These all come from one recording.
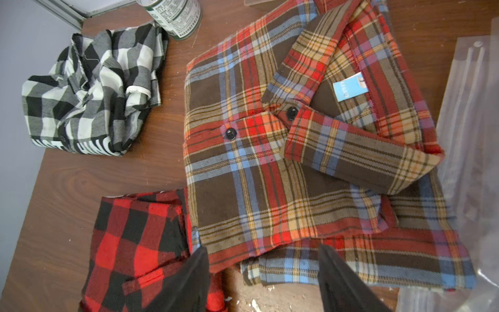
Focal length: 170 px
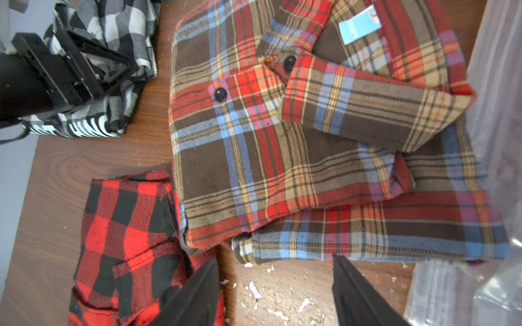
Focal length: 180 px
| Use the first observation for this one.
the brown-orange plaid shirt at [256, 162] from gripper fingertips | 11.5 centimeters |
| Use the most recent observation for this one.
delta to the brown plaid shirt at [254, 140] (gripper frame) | left 1.2 centimeters, then up 2.3 centimeters, then forward 11.7 centimeters |
